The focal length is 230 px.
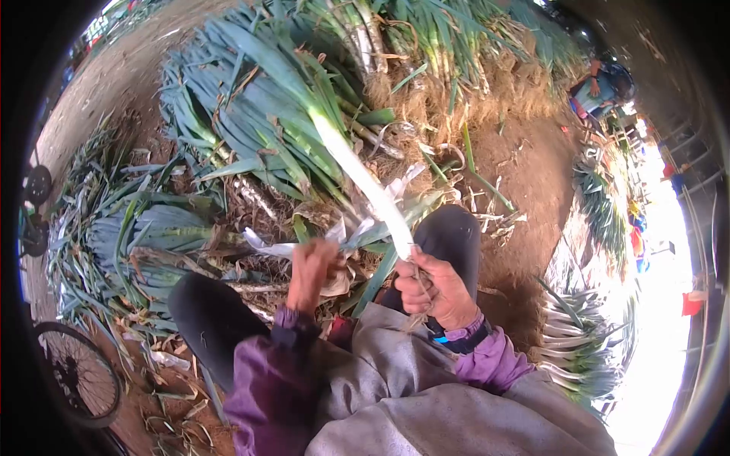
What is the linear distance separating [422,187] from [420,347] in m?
0.44

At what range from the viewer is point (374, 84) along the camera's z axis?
1.806ft

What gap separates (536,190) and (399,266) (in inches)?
46.52

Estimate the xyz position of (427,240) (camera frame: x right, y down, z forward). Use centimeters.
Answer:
(10.0, 0.9, 45.4)

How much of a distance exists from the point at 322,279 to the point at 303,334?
8.7cm

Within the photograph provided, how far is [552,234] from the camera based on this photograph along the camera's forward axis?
1053 mm

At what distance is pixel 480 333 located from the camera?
0.31 metres

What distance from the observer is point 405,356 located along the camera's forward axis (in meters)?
0.34

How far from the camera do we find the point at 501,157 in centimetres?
104.9

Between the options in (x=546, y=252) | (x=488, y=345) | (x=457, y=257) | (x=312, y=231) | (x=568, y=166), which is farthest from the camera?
(x=568, y=166)

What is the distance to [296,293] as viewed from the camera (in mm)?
305

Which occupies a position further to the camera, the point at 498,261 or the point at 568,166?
the point at 568,166

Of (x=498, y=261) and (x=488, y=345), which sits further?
(x=498, y=261)

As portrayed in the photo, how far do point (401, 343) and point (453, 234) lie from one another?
221mm

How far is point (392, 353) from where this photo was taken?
13.89 inches

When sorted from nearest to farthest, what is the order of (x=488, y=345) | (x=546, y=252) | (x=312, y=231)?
(x=488, y=345) → (x=312, y=231) → (x=546, y=252)

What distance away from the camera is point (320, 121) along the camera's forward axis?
372 mm

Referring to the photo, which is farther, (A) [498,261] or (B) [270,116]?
(A) [498,261]

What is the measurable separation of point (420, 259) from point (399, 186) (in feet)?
1.24

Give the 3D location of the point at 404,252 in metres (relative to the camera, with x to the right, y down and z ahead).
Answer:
(0.040, 0.023, 0.327)

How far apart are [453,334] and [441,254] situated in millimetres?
159

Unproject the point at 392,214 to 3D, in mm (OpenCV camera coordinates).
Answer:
(24, -31, 340)

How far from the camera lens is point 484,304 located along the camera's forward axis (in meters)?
0.83
